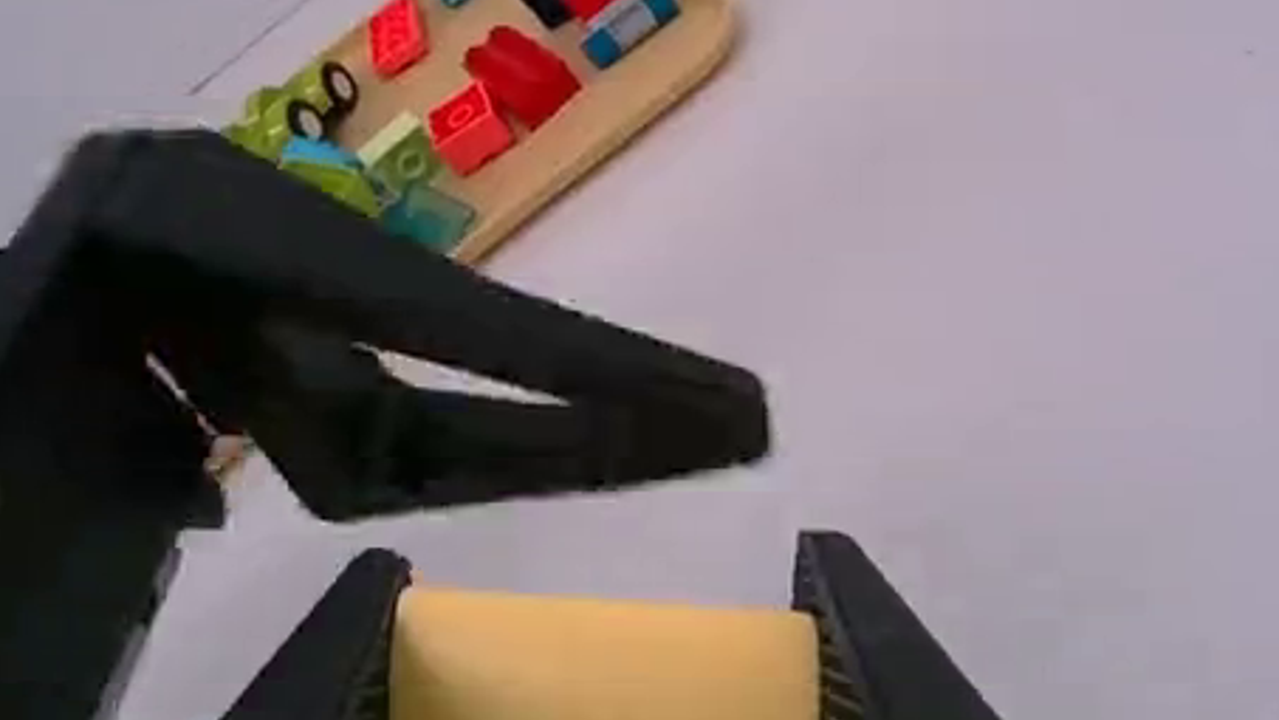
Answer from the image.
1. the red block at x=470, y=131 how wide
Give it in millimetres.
Around 32 mm across.
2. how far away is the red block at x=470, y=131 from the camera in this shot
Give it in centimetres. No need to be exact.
About 50 cm.
